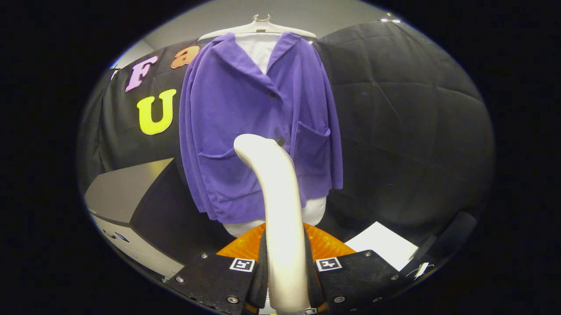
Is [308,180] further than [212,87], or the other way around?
[308,180]

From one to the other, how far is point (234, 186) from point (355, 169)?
2.225 feet

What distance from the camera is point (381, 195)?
0.613m

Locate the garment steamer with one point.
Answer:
(274, 192)

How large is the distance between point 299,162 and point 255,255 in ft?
0.916

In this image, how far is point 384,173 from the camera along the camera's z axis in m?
0.584

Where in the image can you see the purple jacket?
[245,123]

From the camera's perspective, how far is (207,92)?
0.805ft

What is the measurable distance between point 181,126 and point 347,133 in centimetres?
78.0

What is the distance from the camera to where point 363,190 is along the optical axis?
2.377 ft

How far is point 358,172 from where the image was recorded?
74.2 cm

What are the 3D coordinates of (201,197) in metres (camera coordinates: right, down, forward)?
(-0.211, 0.101, 0.315)

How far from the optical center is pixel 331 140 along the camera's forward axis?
37.1cm

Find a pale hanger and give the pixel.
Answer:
[258,25]

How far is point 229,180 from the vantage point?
0.320 meters

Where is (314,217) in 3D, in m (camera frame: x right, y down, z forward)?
(0.097, 0.206, 0.436)

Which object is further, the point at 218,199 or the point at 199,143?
the point at 218,199

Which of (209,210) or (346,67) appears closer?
(209,210)

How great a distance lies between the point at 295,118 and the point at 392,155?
0.525 meters

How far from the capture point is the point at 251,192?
0.345 meters
